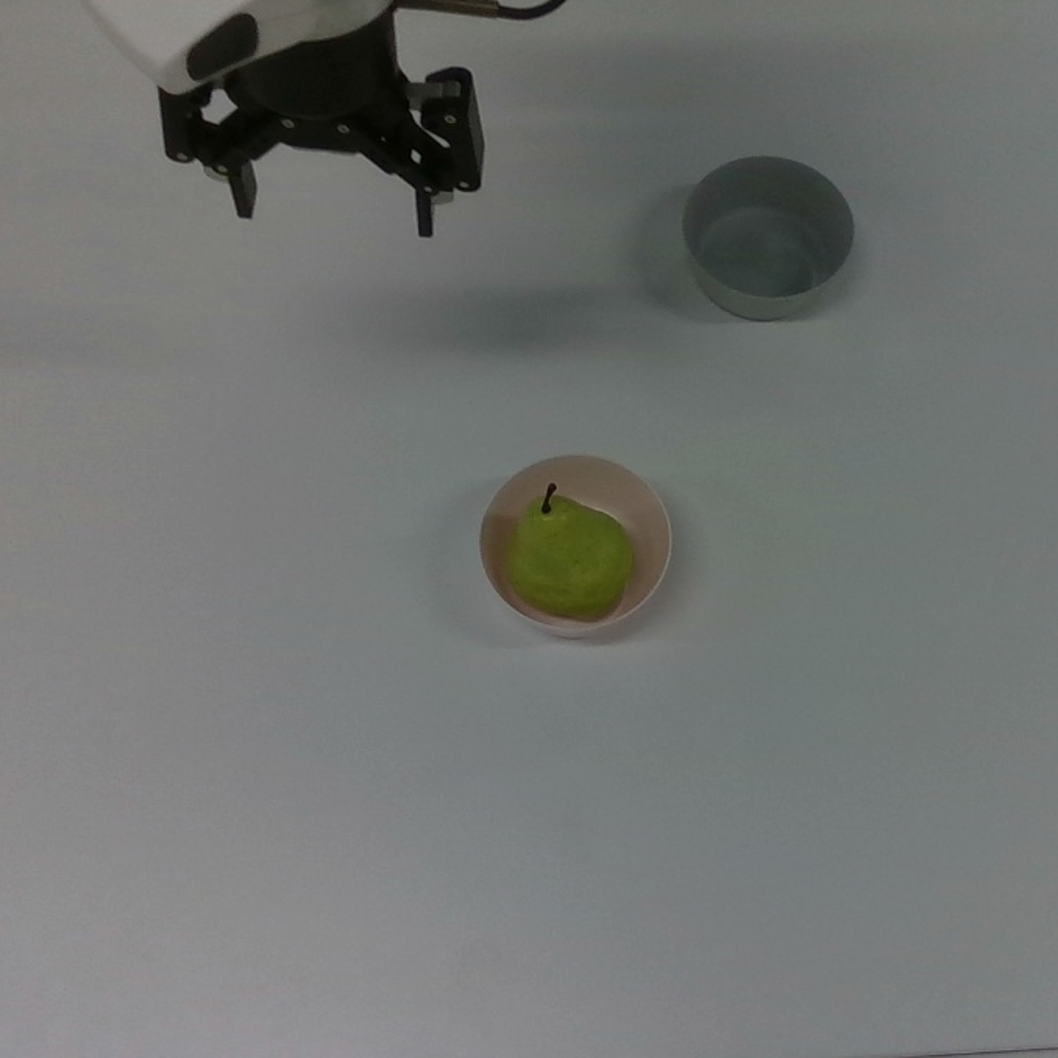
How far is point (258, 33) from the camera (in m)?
0.546
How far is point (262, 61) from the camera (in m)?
0.587
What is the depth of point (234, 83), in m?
0.637
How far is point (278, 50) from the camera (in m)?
0.578
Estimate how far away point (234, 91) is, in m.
0.641
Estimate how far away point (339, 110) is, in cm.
61.5
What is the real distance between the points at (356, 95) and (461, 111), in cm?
5.4
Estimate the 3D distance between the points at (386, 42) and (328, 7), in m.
0.056
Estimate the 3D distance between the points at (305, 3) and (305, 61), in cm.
4.4
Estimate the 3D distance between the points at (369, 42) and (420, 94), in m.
0.056
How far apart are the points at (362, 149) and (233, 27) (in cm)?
13.1
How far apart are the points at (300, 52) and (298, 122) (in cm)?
8.0
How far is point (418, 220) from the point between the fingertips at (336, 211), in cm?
4.8
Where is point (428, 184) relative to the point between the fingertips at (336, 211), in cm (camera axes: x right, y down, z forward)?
5.5, -0.5, -4.2
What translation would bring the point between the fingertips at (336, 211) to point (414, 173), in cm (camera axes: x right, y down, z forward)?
4.9, -0.8, -5.0
